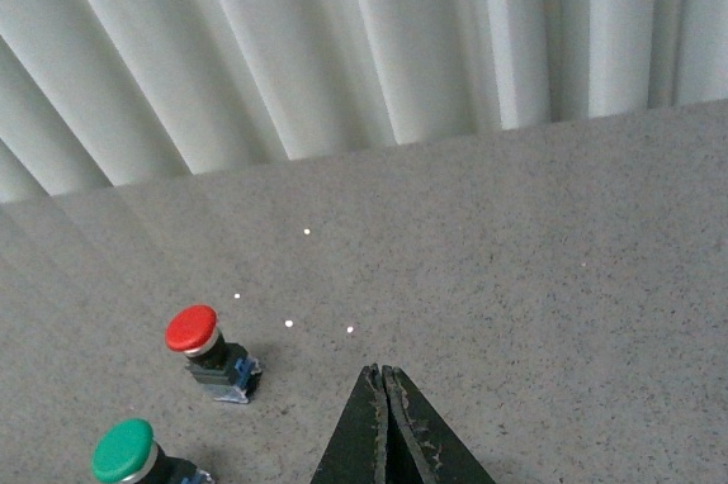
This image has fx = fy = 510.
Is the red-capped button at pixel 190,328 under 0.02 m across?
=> nope
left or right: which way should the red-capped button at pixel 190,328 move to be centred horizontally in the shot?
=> right
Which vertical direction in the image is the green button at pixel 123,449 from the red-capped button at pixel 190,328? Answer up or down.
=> down
